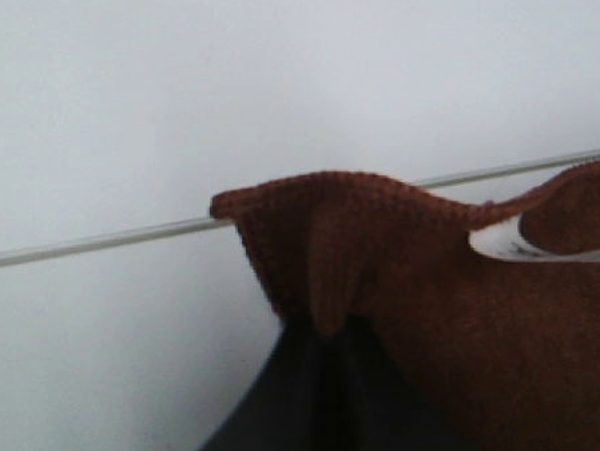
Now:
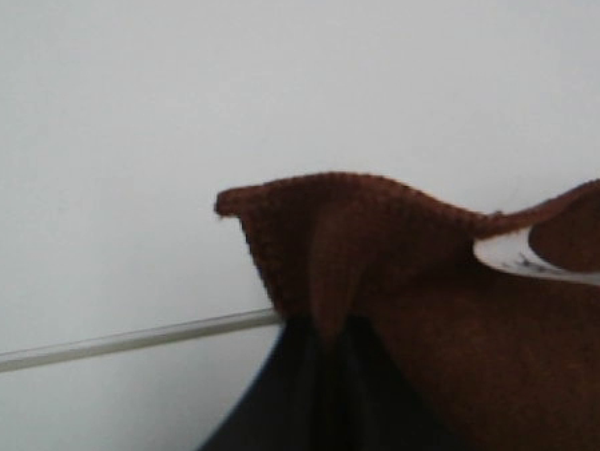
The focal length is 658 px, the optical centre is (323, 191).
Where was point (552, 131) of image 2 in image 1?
[468, 54]
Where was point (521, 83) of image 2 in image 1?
[446, 5]
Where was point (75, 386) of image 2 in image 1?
[56, 279]
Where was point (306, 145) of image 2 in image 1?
[248, 66]
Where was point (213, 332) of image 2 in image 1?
[168, 235]
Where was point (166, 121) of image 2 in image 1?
[120, 40]
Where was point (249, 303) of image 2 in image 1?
[198, 211]
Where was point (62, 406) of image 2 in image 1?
[46, 295]
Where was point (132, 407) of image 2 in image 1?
[104, 296]
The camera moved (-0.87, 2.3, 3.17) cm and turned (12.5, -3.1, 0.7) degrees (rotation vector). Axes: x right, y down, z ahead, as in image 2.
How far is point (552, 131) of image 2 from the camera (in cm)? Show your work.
Same point in image 1: (468, 54)
Lens distortion: small
Without the rotation = (468, 54) rotated by (-12.5, 3.1, -0.7) degrees = (502, 197)
Shift in y = 197 - 131 = 66 px
Pixels from centre = 197 - 191 = 6 px
Depth = (focal length * move down - pixels from centre * move ahead) / shift = (658 * 2.3 - 6 * 3.17) / 66 = (1513.4 - 19.02) / 66 = 1494.38 / 66 = 22.6 cm
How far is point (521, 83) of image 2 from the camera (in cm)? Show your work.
Same point in image 1: (446, 5)
Lens distortion: small
Without the rotation = (446, 5) rotated by (-12.5, 3.1, -0.7) degrees = (477, 150)
Shift in y = 150 - 83 = 67 px
Pixels from centre = 150 - 191 = -41 px
Depth = (focal length * move down - pixels from centre * move ahead) / shift = (658 * 2.3 - (-41) * 3.17) / 67 = (1513.4 - (-129.97)) / 67 = 1643.37 / 67 = 24.5 cm
